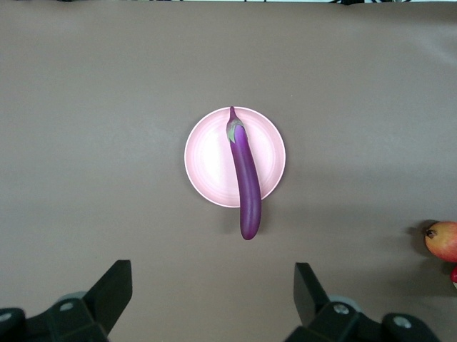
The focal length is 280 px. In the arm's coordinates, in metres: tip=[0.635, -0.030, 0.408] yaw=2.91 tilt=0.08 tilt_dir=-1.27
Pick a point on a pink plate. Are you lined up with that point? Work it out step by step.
Pink plate: at (208, 159)
Spot straight below the gripper: (233, 200)
Offset right in the picture ≈ -0.049 m
Offset up in the picture ≈ 0.083 m
Picture right, in the arm's axes = (cos(yaw), sin(yaw)) = (cos(2.91), sin(2.91)) = (-0.973, 0.230)
Picture up, in the arm's axes = (-sin(yaw), cos(yaw)) = (-0.230, -0.973)
Move = offset right × picture right + offset up × picture up = -0.049 × (-0.973, 0.230) + 0.083 × (-0.230, -0.973) = (0.029, -0.092) m
Goal = tip + move = (0.635, -0.030) + (0.029, -0.092) = (0.664, -0.122) m
Length of the move = √(0.029² + (-0.092)²) = 0.096 m
Lined up (within 0.02 m)? 0.096 ≥ 0.02, so no
